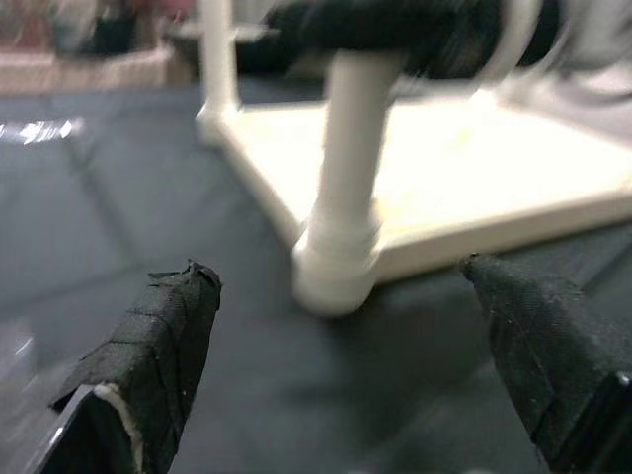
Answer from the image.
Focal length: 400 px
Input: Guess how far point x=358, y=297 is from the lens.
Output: 10.8 inches or so.
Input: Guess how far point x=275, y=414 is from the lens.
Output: 8.6 inches or so.
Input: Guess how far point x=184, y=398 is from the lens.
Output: 3.1 inches or so.
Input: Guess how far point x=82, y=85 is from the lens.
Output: 40.4 inches or so.
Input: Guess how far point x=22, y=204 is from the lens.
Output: 15.0 inches or so.
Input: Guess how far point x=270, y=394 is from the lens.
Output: 9.0 inches or so.
